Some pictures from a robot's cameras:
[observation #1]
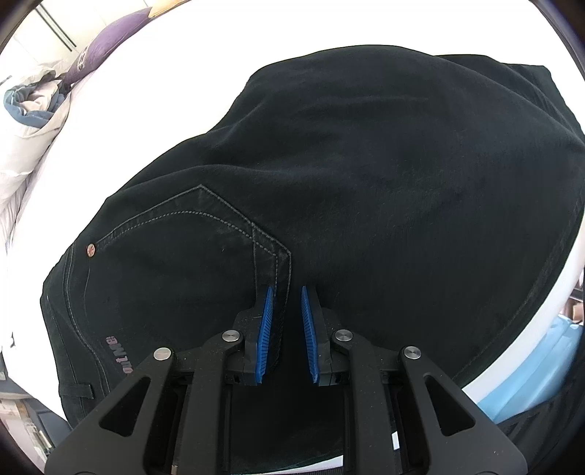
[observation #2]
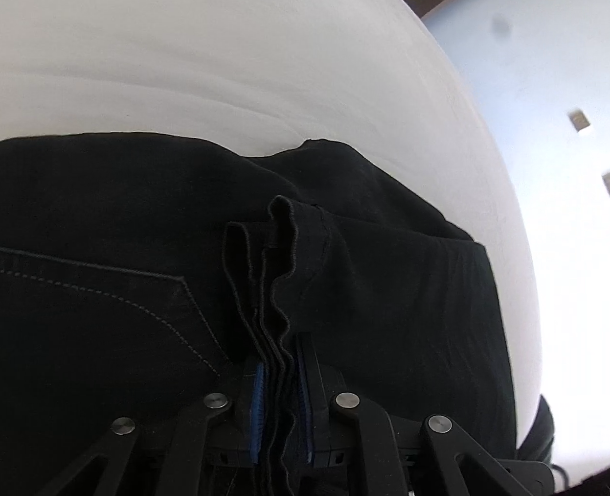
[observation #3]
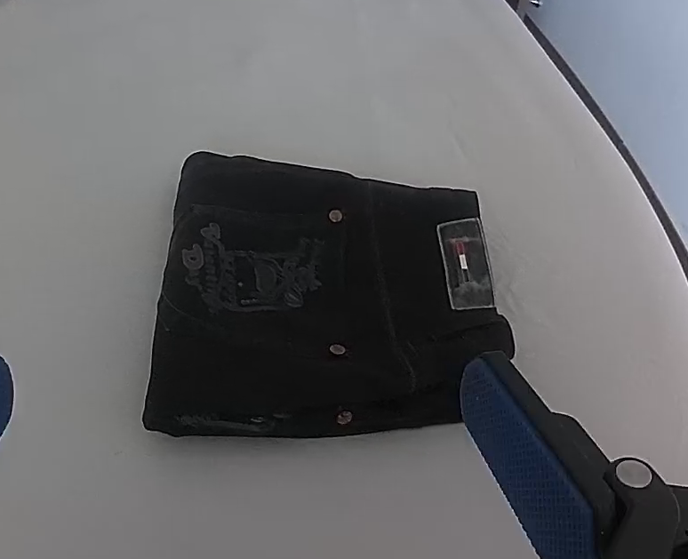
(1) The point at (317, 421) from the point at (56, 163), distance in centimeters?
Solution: 43.3
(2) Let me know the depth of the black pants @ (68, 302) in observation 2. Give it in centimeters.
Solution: 9.9
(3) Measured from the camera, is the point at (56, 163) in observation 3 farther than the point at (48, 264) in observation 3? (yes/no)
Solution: Yes.
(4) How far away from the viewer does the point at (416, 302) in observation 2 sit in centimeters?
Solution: 19.6
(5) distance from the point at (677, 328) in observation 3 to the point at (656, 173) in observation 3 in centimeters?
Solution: 164.5
